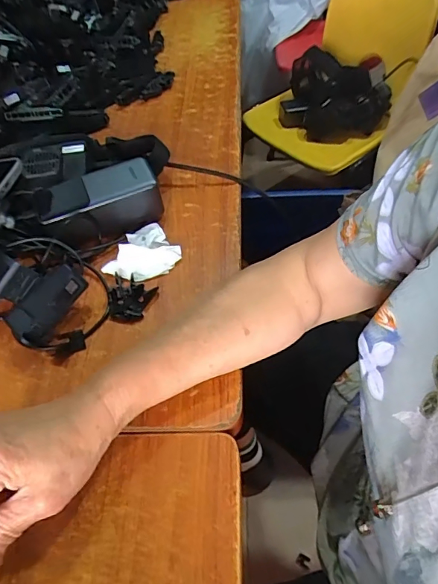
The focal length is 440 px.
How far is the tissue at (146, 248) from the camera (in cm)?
46.1
